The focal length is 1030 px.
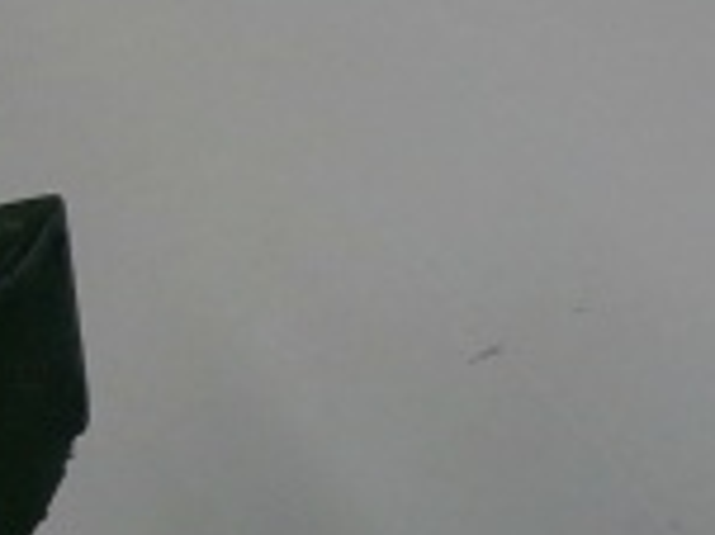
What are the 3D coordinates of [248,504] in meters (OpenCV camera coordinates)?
(-0.016, 0.036, 0.164)

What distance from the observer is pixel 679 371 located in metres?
0.17

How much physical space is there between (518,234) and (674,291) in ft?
0.10

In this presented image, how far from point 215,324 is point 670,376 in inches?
3.13

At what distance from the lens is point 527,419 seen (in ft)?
0.56

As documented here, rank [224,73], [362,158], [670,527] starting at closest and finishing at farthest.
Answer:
[670,527] → [362,158] → [224,73]

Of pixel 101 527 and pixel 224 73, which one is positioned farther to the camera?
pixel 224 73

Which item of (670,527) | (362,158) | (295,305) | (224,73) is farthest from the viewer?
(224,73)

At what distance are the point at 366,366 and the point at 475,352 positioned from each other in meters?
0.02

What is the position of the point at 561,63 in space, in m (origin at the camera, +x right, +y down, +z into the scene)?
(0.047, -0.046, 0.229)

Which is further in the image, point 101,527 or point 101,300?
point 101,300

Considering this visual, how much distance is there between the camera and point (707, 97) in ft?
0.72

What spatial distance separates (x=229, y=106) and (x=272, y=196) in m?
0.03

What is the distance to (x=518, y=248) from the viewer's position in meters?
0.19

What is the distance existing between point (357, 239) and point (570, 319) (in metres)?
0.04

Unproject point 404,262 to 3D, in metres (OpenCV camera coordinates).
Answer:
(0.009, -0.001, 0.193)

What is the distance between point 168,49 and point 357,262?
0.08 m

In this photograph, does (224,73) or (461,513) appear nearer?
(461,513)

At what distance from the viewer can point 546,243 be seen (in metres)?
0.19

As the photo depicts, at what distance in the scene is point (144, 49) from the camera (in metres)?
0.24

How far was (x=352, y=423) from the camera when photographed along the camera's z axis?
0.562ft

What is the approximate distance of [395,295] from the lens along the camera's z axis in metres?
0.19

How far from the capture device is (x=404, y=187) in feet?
0.68
